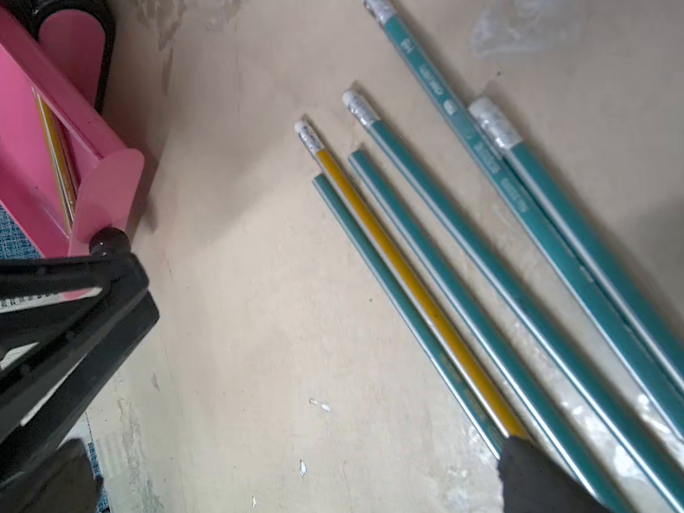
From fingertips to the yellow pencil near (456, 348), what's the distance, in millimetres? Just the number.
88
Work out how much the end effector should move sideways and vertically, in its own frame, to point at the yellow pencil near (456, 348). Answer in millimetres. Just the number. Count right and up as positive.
(59, -22)
